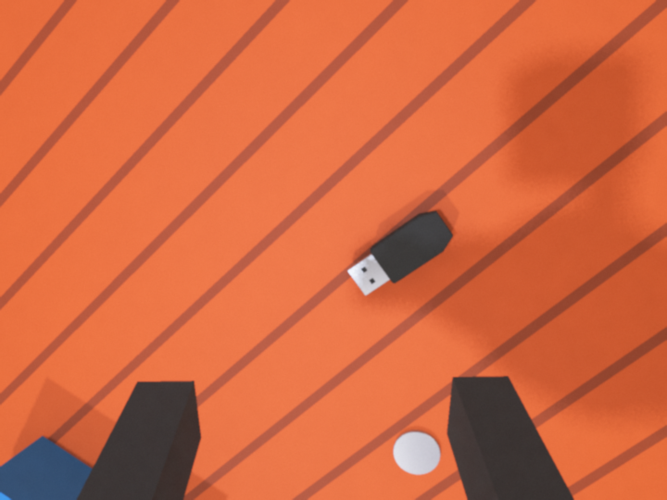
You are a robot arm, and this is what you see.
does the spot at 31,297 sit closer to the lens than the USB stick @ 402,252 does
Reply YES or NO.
NO
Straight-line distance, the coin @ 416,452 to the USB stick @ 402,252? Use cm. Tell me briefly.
My estimate is 8.5 centimeters.
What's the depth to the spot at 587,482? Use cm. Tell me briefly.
Around 20.8 centimeters.
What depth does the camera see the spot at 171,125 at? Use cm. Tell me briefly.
Its depth is about 21.2 centimeters.
